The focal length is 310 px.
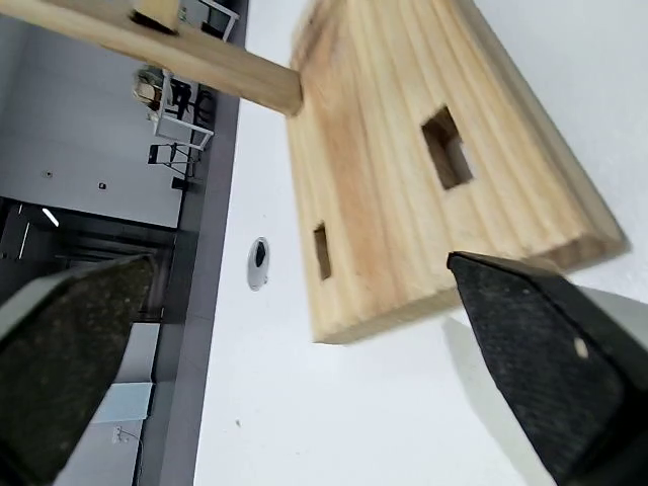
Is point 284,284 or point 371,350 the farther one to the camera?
point 284,284

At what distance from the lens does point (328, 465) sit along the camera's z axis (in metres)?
0.196

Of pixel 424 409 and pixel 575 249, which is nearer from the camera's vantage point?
pixel 575 249

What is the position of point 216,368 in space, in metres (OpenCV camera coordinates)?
(-0.139, 0.154, 0.413)

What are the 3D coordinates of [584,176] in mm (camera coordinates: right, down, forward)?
(93, -27, 107)

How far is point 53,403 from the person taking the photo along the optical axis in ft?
0.202

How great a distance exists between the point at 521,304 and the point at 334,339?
13.8 cm

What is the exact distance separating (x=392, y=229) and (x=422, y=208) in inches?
0.72

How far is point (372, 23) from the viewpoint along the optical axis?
184mm

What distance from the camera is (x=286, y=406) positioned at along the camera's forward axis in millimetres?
253

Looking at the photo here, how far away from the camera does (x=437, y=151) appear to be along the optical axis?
5.31 inches

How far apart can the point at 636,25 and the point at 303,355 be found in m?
0.251

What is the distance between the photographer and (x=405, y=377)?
0.520 ft

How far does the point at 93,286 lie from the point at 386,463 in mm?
157

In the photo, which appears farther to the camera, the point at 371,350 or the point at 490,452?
the point at 371,350

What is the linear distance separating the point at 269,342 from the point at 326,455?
0.404ft

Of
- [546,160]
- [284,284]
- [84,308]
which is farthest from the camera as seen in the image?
[284,284]

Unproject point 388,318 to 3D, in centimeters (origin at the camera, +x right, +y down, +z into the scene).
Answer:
(3.4, 3.2, 15.2)

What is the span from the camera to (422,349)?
15.3 centimetres

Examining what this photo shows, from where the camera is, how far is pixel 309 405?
0.226 meters

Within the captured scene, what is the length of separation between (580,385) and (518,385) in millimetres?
17

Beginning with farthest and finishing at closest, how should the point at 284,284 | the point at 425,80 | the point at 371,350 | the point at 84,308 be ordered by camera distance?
the point at 284,284, the point at 371,350, the point at 425,80, the point at 84,308

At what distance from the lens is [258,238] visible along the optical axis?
1.210ft
